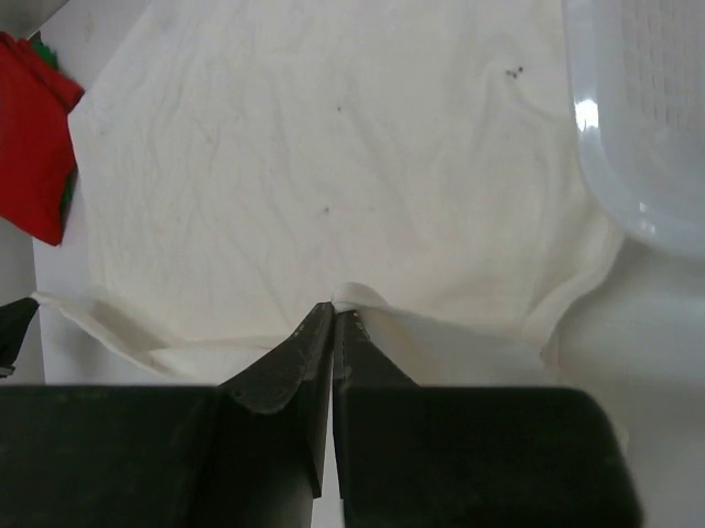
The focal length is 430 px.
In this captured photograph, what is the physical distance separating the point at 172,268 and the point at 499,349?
360 mm

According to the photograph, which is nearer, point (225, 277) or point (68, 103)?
point (225, 277)

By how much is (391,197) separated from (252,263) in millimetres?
153

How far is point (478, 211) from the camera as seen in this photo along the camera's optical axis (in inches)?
10.32

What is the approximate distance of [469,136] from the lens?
0.859 feet

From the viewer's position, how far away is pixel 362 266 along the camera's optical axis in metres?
0.315

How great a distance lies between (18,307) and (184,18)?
0.404 m

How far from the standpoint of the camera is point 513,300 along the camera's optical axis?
25.3 centimetres

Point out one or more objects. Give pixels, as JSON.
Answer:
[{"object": "basket", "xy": [587, 116]}]

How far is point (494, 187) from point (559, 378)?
0.115 meters

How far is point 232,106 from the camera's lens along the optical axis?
0.390 metres

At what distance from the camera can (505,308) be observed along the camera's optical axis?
256 millimetres

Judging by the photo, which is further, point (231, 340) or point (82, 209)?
point (82, 209)

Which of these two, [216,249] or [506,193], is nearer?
[506,193]

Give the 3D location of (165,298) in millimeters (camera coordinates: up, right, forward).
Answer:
(-31, -208, 478)

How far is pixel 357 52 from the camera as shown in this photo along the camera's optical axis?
1.005 feet

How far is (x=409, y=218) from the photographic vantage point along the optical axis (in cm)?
29.0

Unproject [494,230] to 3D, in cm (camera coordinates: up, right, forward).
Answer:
(2.4, 8.4, 25.7)
